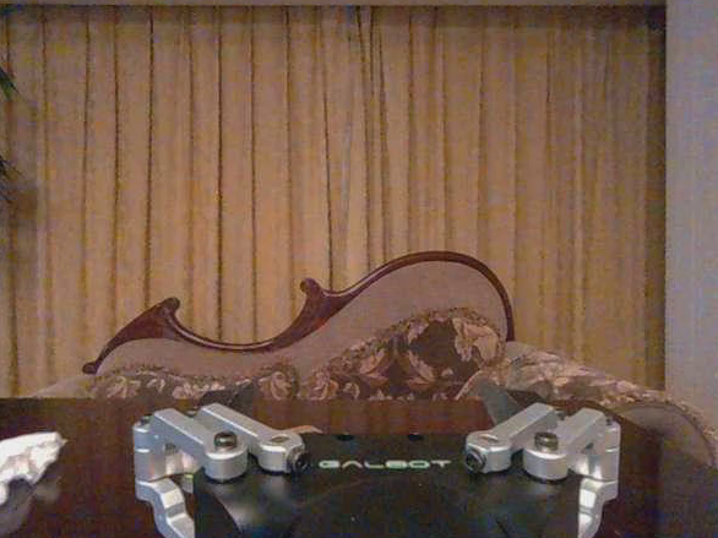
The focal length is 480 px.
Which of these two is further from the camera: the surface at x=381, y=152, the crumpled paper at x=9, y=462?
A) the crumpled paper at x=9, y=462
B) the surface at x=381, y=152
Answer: B
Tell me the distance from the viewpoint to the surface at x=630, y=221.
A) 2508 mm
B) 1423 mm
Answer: A
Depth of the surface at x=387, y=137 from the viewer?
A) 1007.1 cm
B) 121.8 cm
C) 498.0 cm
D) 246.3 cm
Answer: D
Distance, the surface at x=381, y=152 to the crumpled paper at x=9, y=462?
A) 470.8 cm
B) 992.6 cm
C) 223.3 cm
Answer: C
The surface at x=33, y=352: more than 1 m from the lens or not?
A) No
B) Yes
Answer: B
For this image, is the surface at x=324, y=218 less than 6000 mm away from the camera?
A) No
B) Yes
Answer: B
